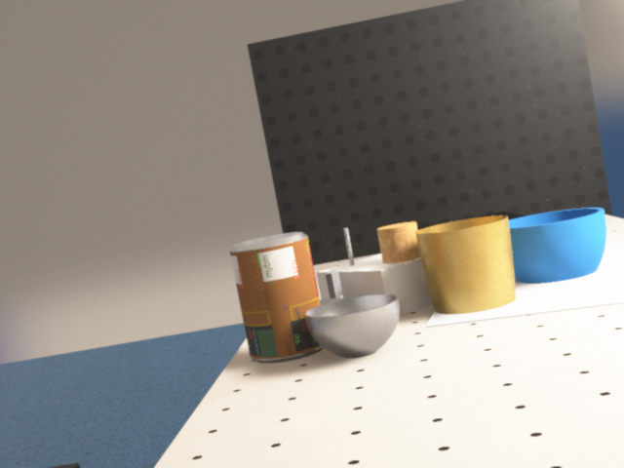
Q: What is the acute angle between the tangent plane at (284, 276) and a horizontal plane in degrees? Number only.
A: 90
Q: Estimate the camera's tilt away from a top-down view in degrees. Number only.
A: 86
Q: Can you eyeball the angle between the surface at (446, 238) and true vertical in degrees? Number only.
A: 2
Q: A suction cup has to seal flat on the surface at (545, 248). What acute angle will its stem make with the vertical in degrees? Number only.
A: 82
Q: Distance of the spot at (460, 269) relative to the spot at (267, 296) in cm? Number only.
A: 19.2
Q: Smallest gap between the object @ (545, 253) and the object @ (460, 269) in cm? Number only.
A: 2.9
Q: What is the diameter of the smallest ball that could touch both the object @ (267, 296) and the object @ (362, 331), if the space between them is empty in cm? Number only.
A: 0.6
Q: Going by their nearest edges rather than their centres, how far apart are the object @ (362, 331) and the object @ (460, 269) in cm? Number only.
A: 8.7
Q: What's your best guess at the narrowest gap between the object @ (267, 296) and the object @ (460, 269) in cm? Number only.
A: 11.7
